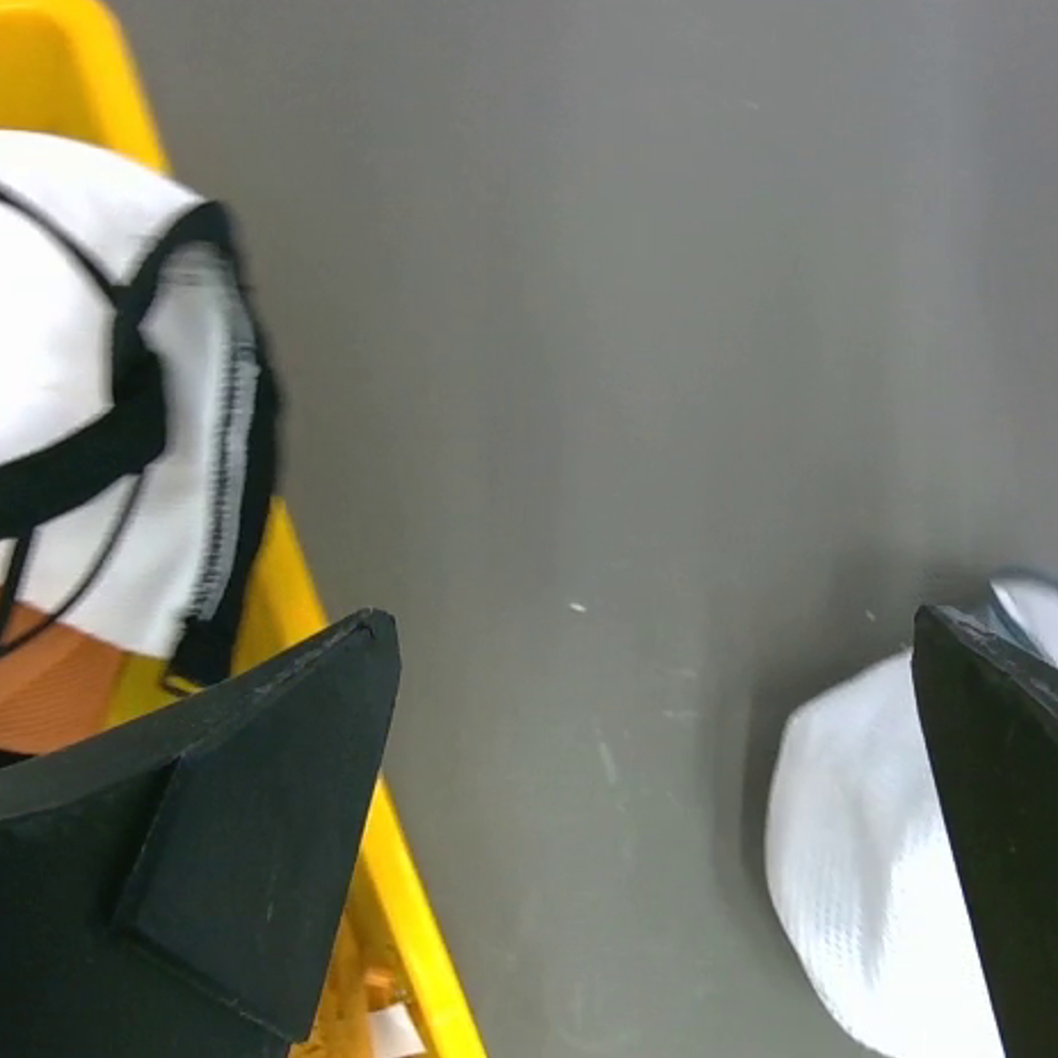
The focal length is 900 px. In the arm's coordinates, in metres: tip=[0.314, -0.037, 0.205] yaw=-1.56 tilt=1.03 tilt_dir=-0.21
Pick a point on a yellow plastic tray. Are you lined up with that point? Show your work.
Yellow plastic tray: pixel (10, 46)
Spot straight below the gripper: (477, 626)
Gap right in the image ≈ -0.140 m
Gap up in the image ≈ 0.158 m
Image right, in the arm's axes = (cos(yaw), sin(yaw)) = (cos(-1.56), sin(-1.56)) = (0.011, -1.000)
Image up, in the arm's axes = (-sin(yaw), cos(yaw)) = (1.000, 0.011)
Move = gap right × image right + gap up × image up = -0.140 × (0.011, -1.000) + 0.158 × (1.000, 0.011) = (0.156, 0.142) m
Target = tip + move = (0.314, -0.037) + (0.156, 0.142) = (0.470, 0.105) m
Length of the move = √(0.156² + 0.142²) = 0.211 m
Lined up (within 0.02 m)? 0.211 ≥ 0.02, so no
